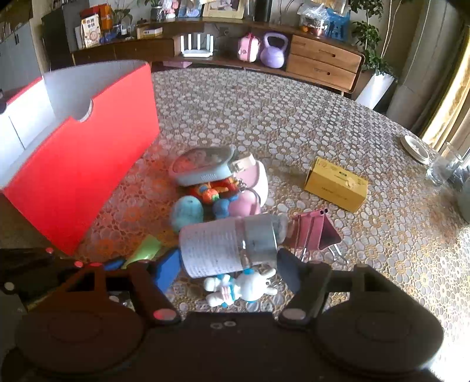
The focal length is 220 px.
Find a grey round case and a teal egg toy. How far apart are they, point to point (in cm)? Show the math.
Grey round case: pixel (203, 167), depth ≈ 20.1 cm
Teal egg toy: pixel (186, 213), depth ≈ 18.9 cm
Difference across the image ≈ 4.3 cm
Depth difference = 20.1 - 18.9 = 1.2 cm
Total distance = √(difference across the image² + depth difference²) = √(4.3² + 1.2²) = 4.5 cm
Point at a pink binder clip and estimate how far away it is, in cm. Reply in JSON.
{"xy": [314, 232], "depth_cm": 15.9}
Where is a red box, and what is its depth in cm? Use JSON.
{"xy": [79, 164], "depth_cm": 16.0}
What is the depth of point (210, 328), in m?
0.05
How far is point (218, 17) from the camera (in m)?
1.25
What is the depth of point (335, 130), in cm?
32.8
